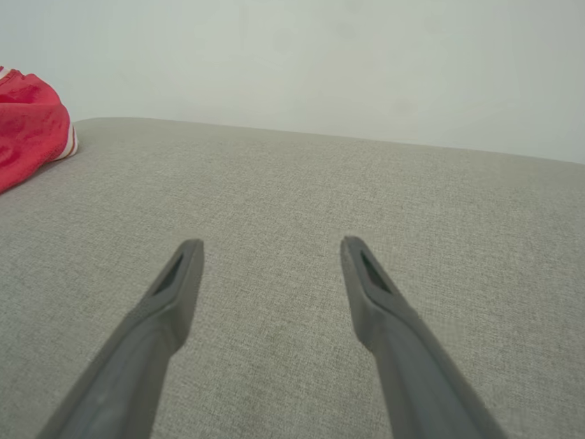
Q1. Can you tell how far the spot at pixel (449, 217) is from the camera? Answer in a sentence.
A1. Its depth is about 26.8 cm.

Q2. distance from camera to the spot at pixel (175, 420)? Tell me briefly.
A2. 16.2 cm, roughly.

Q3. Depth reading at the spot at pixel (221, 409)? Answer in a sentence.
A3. It's about 16.4 cm away.

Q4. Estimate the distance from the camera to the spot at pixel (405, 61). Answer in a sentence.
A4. I'd estimate 53.4 cm.

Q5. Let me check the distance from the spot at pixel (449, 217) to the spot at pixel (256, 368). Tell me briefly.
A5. Somewhere around 18.5 cm.

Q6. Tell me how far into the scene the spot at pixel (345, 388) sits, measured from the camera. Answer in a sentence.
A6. The camera is 16.6 cm from the spot at pixel (345, 388).

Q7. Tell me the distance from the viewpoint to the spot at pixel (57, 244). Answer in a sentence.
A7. It's about 27.0 cm away.

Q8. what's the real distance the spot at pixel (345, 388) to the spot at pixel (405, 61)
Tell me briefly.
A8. Roughly 51.0 cm in a straight line.

